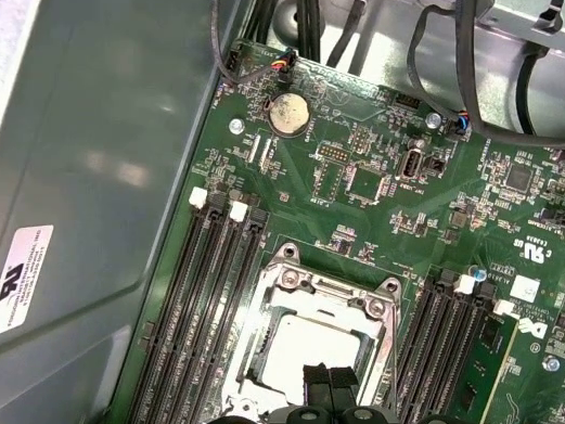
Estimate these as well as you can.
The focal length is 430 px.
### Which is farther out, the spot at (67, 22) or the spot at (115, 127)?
The spot at (115, 127)

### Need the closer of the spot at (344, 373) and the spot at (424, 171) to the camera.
The spot at (344, 373)

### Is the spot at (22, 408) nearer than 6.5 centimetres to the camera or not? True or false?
False

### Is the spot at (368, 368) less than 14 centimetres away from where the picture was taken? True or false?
False

